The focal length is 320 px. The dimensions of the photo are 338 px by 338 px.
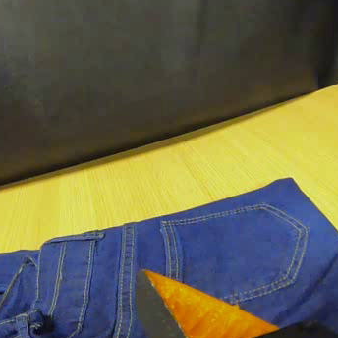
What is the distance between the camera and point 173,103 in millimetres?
497

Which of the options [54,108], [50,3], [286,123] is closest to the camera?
[50,3]

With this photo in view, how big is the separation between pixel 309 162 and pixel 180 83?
243mm

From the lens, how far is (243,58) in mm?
496

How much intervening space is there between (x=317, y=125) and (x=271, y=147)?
4.53 inches

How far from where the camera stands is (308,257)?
0.819 ft

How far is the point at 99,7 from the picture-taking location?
36.5 centimetres

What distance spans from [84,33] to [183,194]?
282 mm

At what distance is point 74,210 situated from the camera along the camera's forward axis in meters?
0.422

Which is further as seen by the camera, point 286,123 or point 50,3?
point 286,123

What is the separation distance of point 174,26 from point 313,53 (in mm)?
329

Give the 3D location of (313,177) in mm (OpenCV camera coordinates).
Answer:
(210, 16, 414)

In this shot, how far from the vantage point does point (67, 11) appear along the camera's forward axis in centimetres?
35.2

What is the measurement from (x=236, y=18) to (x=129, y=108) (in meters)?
0.245

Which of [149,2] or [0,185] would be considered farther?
[0,185]

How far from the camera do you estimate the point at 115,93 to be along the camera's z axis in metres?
0.450

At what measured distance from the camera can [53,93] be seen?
413 mm

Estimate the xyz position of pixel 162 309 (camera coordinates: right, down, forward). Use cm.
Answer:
(0.2, 6.5, 11.9)

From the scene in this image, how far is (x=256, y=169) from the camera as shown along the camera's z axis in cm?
45.5

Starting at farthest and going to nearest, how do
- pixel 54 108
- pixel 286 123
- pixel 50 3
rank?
pixel 286 123, pixel 54 108, pixel 50 3

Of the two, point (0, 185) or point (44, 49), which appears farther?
point (0, 185)

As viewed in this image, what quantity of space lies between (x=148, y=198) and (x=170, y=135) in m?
0.158

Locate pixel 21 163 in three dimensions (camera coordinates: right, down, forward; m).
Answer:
(-0.235, -0.008, 0.468)
